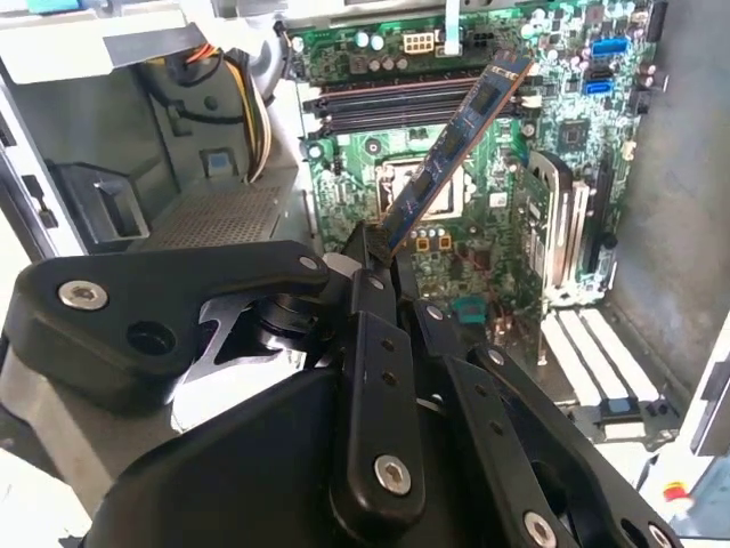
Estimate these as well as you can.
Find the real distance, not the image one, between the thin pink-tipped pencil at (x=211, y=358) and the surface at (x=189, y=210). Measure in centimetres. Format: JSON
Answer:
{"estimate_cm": null}
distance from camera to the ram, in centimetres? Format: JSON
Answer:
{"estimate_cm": 14.5}
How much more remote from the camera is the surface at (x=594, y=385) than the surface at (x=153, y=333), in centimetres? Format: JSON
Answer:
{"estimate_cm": 26.0}
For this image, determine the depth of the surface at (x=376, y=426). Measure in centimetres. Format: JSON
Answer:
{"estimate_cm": 6.9}
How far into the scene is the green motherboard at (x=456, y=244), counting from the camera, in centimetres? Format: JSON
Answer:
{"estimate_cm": 37.8}
